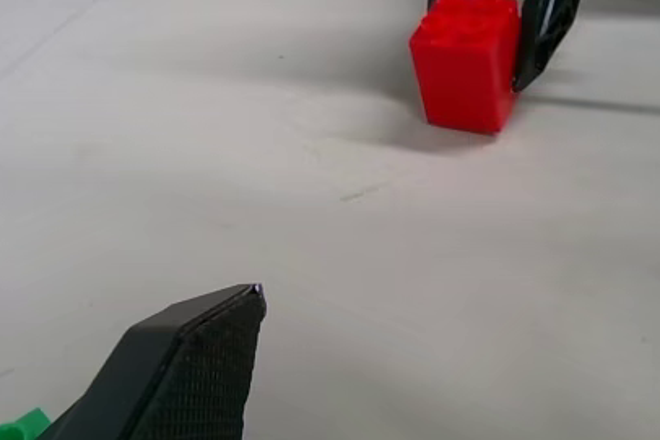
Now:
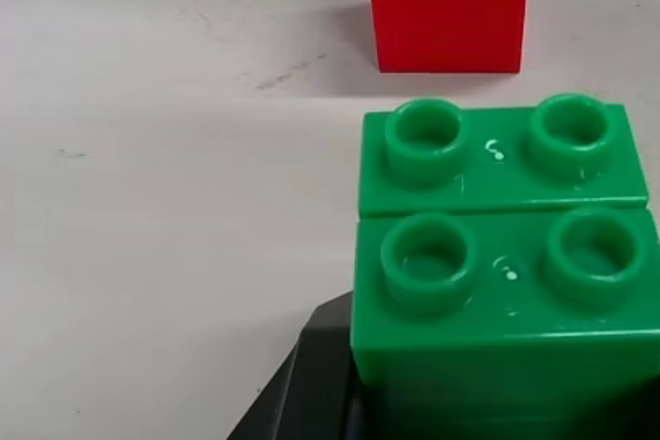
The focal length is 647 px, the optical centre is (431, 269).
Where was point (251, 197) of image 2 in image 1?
[338, 260]
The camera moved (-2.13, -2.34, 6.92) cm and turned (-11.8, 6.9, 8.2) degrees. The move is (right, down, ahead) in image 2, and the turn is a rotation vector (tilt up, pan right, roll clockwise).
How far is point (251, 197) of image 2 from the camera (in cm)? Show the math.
Match in image 1: (338, 260)
Lens distortion: small
With the camera's turn undone = (338, 260) rotated by (11.8, -6.9, -8.2) degrees = (243, 143)
Disparity in y = 143 − 197 = -54 px
Pixels from centre = 143 − 269 = -126 px
Depth = (focal length × move down − pixels from centre × move ahead) ÷ disparity = (647 × (-2.34) − (-126) × 6.92) ÷ (-54) = (-1513.98 − (-871.92)) ÷ (-54) = -642.06 ÷ (-54) = 11.9 cm
